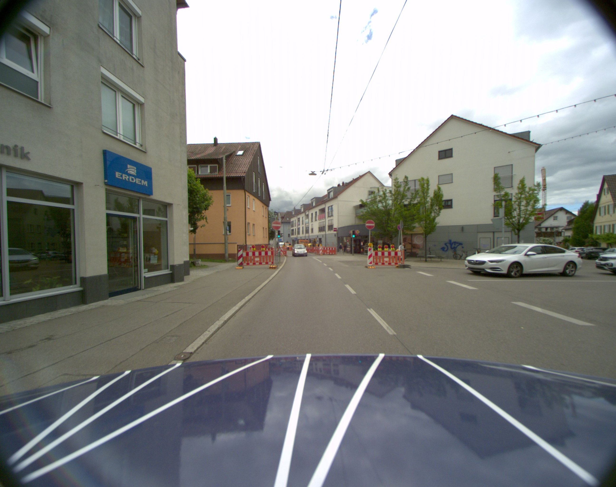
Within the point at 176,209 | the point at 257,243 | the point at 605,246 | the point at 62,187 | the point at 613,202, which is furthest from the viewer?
the point at 605,246

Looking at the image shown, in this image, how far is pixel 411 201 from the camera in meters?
22.3

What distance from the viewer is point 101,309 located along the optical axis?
537 centimetres

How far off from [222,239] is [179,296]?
15075 mm

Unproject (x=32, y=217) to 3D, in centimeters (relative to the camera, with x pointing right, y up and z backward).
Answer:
(-1357, 137, -1061)

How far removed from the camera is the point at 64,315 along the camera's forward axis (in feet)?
16.2

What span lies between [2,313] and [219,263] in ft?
45.6

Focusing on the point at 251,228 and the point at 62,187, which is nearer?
the point at 62,187

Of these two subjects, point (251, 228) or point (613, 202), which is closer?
point (251, 228)

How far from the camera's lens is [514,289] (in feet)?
24.6

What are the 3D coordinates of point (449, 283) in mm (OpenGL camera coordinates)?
(5642, -1495, -8692)

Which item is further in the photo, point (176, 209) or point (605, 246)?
point (605, 246)

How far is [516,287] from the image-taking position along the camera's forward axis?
7840mm

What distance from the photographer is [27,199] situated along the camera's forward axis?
21.2 ft

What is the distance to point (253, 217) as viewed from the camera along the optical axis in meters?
23.6

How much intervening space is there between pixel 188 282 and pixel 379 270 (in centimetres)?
1000

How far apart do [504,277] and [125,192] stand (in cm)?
1378

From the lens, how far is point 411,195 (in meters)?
25.9

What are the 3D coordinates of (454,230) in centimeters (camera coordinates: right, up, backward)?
(1576, 170, -2347)

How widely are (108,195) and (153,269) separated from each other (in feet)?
10.7

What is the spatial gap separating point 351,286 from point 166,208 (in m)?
7.48

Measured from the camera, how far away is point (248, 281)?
9.57 metres

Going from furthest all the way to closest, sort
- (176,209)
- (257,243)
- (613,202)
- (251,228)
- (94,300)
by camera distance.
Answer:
(613,202) > (257,243) > (251,228) > (176,209) > (94,300)
